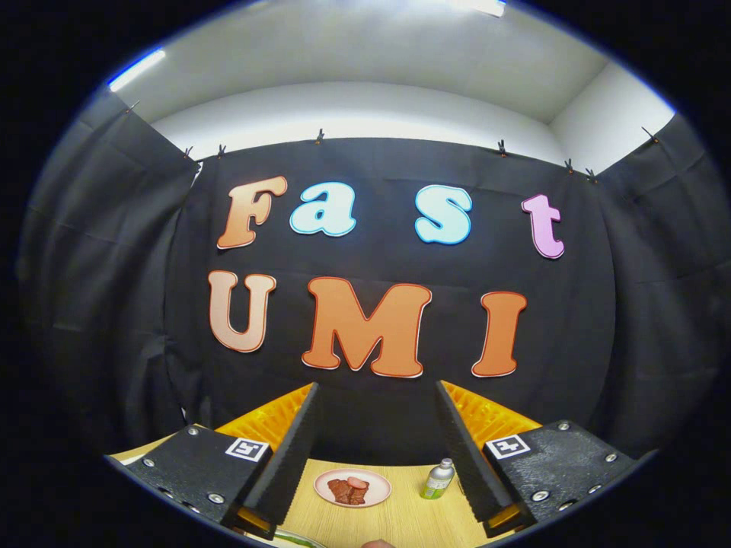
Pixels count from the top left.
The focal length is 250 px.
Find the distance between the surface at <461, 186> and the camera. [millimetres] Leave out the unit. 775
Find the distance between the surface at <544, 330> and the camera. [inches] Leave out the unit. 24.9
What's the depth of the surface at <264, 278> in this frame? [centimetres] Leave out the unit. 78.3
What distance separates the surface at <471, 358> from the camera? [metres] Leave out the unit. 0.641
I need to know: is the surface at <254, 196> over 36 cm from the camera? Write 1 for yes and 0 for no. 1
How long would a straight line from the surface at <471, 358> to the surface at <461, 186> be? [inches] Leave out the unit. 25.5
